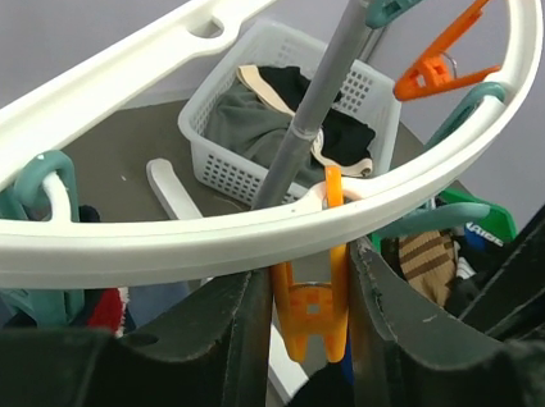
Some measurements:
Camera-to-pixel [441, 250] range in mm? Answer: 666 mm.
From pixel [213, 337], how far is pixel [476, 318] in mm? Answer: 171 mm.
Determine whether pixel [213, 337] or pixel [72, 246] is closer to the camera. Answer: Pixel [213, 337].
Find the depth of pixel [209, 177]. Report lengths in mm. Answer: 648 mm.
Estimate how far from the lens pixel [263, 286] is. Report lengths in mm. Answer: 115 mm.
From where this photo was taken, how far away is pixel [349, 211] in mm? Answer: 113 mm.
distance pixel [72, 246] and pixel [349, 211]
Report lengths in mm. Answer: 57 mm.
